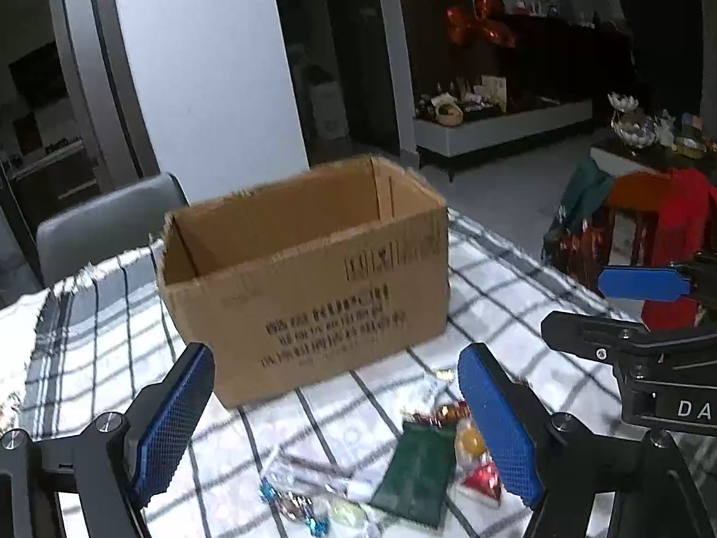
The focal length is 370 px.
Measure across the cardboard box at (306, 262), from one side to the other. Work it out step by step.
Real span ~ 20.0 cm
Edge pixels: (282, 181), (340, 372)
Span in pixels = sqrt((340 - 282)**2 + (372 - 181)**2) = 200 px
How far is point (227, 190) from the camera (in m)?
1.450
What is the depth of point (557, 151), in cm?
262.8
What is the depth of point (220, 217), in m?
0.373
